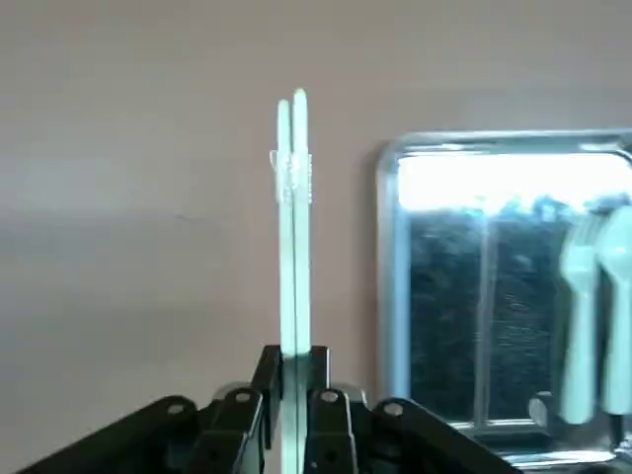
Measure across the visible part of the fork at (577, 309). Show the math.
True span: about 15.7 cm
Edges: (574, 424), (581, 216)
Span in the image = sqrt((581 - 574)^2 + (424 - 216)^2) = 208 px
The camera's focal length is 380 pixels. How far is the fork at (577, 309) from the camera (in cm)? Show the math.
Distance from the camera = focal length * true span / span in the image = 380 * 15.7 / 208 = 28.7 cm
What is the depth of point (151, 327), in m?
0.275
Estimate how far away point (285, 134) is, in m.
0.156
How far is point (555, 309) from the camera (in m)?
0.284
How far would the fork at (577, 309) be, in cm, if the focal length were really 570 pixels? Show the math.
Distance from the camera = focal length * true span / span in the image = 570 * 15.7 / 208 = 43.0 cm
